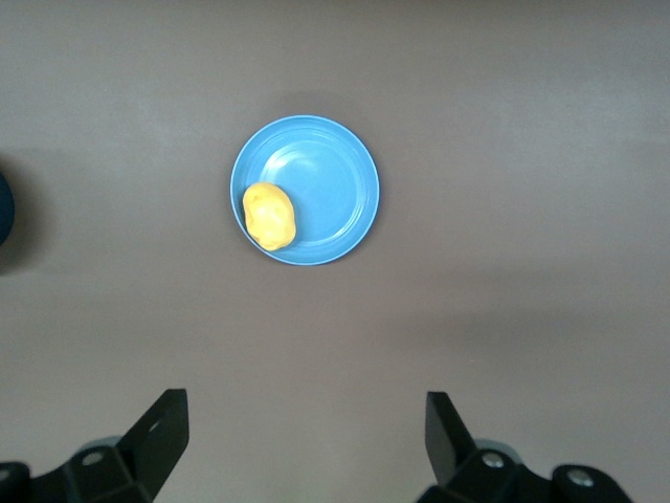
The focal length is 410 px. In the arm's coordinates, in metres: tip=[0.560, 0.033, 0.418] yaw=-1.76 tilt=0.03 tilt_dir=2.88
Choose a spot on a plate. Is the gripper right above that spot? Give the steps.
Plate: pixel (306, 154)
Where the gripper would land: (327, 253)
Offset right in the image ≈ -0.028 m
Offset up in the image ≈ 0.135 m
Image right, in the arm's axes = (cos(yaw), sin(yaw)) = (cos(-1.76), sin(-1.76)) = (-0.188, -0.982)
Image up, in the arm's axes = (-sin(yaw), cos(yaw)) = (0.982, -0.188)
Move = offset right * image right + offset up * image up = -0.028 * (-0.188, -0.982) + 0.135 * (0.982, -0.188) = (0.138, 0.002) m
Target = tip + move = (0.560, 0.033) + (0.138, 0.002) = (0.698, 0.035) m
Distance to move = sqrt(0.138^2 + 0.002^2) = 0.138 m
Lined up (within 0.02 m)? 0.138 >= 0.02, so no
